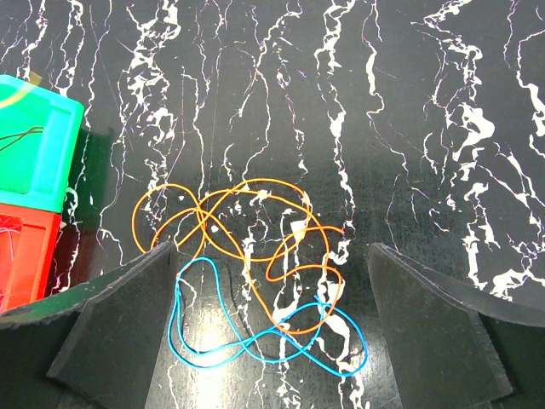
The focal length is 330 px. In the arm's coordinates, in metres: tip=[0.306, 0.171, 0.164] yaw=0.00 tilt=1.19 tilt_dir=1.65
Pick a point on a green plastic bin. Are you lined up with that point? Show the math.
Green plastic bin: at (46, 111)
Where the gripper would land if lowered straight down: (308, 282)
Offset right in the image ≈ -0.265 m
Offset up in the image ≈ 0.180 m
Image right, in the arm's axes = (cos(yaw), sin(yaw)) = (cos(0.00), sin(0.00)) = (1.000, 0.000)
Image up, in the arm's axes = (-sin(yaw), cos(yaw)) = (0.000, 1.000)
Move = offset right · image right + offset up · image up = -0.265 · (1.000, 0.000) + 0.180 · (0.000, 1.000) = (-0.265, 0.180) m
Target = tip + move = (0.306, 0.171) + (-0.265, 0.180) = (0.041, 0.351) m
Distance to move = √((-0.265)² + 0.180²) = 0.320 m
Lined up (within 0.02 m)? 0.320 ≥ 0.02, so no
